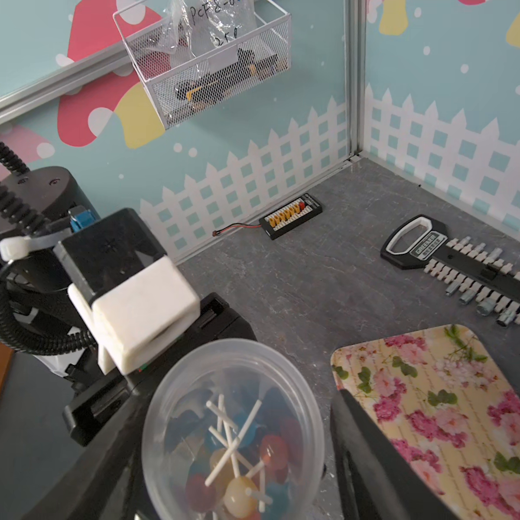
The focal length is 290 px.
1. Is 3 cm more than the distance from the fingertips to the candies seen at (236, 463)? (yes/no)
yes
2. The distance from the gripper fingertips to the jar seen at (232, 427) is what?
Approximately 0.006 m.
